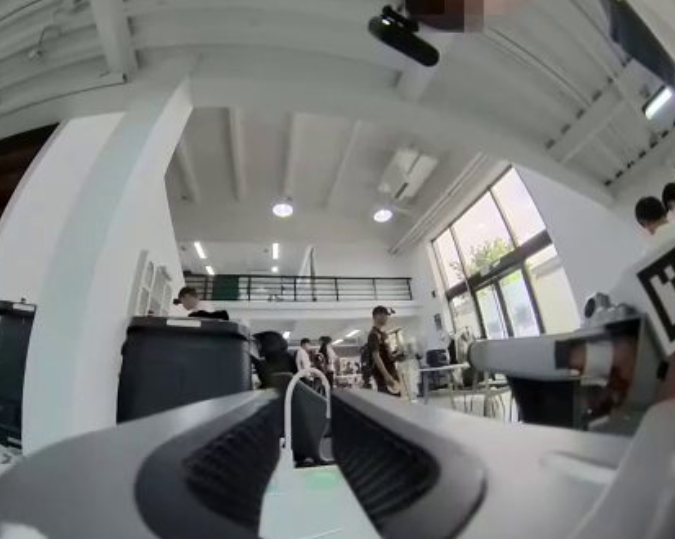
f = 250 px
Estimate, in the real 3D scene, the distance from the spot at pixel (314, 396) to the spot at pixel (482, 219).
(A) 6.16 m (B) 4.04 m
-> A
Give the depth of the spot at pixel (126, 325) relative to the camera.
(A) 3.55 m (B) 1.62 m (C) 0.74 m
-> C
For the log: distance between the spot at pixel (288, 240) and the spot at pixel (479, 312)?
(A) 5.21 m (B) 8.42 m
-> A
Need depth of the spot at pixel (432, 203) from the camera.
(A) 13.06 m (B) 9.05 m (C) 6.27 m (D) 4.34 m
-> C
Which sits in front relative to the camera, the spot at pixel (479, 312) or the spot at pixel (288, 240)?
(A) the spot at pixel (479, 312) (B) the spot at pixel (288, 240)
-> A
Range to the spot at pixel (314, 396)?
(A) 2.10 m (B) 1.00 m
-> B
More than 10 m between the camera and the spot at pixel (481, 222)?
(A) No (B) Yes
-> A
Tell me the distance from the viewpoint to the spot at pixel (482, 219).
(A) 5.63 m (B) 1.23 m (C) 2.63 m (D) 12.05 m
-> A
